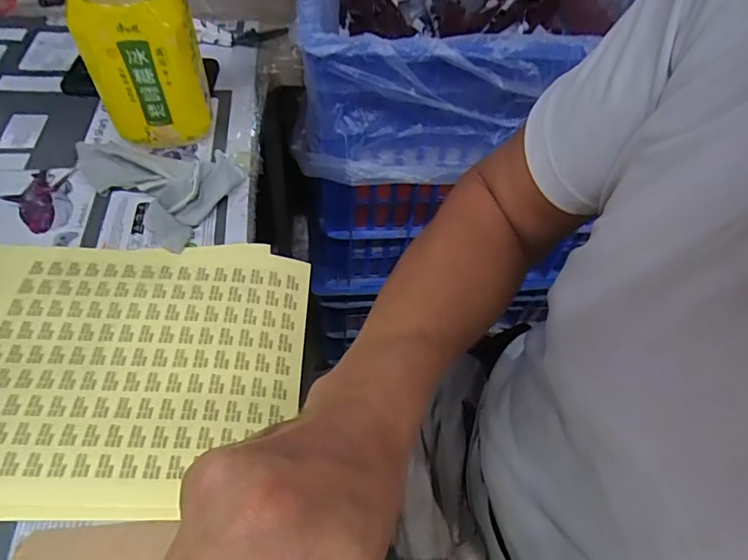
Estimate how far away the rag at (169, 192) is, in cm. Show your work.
Edge pixels: (77, 170), (242, 170)
Physical size ~ 15.7 cm
Apparent size = 242 - 77 = 165 px
Focal length ~ 500 px
Depth = focal length * physical size / apparent size = 500 * 15.7 / 165 = 47.6 cm
